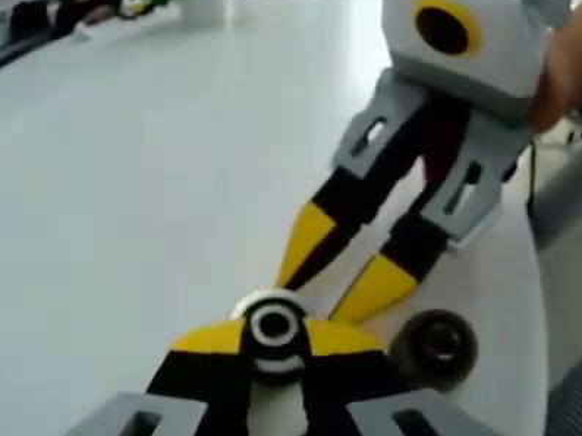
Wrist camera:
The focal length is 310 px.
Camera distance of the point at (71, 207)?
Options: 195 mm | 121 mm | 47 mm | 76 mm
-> 195 mm
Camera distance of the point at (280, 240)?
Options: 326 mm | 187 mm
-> 187 mm
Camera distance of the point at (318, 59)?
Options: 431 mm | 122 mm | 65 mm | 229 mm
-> 431 mm
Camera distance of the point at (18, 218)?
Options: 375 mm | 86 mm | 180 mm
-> 180 mm
